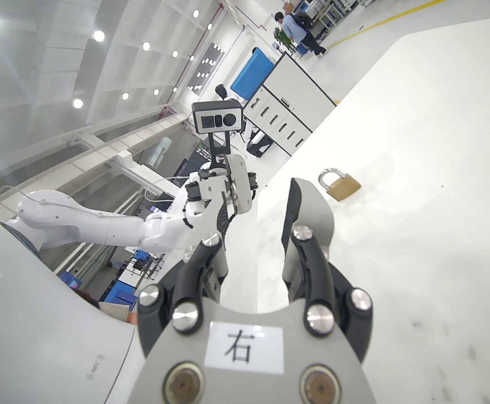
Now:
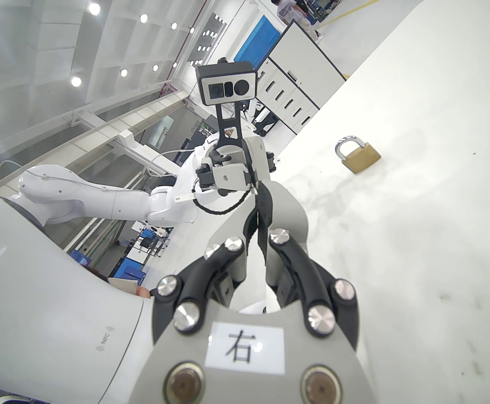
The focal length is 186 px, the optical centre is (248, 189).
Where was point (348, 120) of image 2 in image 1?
[333, 149]
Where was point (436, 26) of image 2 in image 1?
[411, 63]
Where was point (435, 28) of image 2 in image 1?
[409, 65]
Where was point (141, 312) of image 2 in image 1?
[132, 340]
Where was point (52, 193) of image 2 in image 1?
[49, 219]
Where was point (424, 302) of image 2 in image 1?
[399, 329]
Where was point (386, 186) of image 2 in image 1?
[365, 214]
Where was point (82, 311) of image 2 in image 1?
[73, 338]
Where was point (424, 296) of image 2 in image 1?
[399, 323]
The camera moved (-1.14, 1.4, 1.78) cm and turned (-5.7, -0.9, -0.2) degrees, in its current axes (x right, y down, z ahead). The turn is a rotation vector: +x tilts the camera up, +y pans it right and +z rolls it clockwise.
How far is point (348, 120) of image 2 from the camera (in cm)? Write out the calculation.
Same point in image 1: (333, 149)
Lens distortion: small
With the camera's turn undone = (333, 149) rotated by (5.7, 0.9, 0.2) degrees = (339, 129)
Disparity in x = 339 - 348 = -9 px, too small to triangulate
Estimated depth ≈ 38.6 cm
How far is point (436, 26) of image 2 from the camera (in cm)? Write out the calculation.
Same point in image 1: (411, 63)
Lens distortion: too large to triangulate
Estimated depth ≈ 29.4 cm
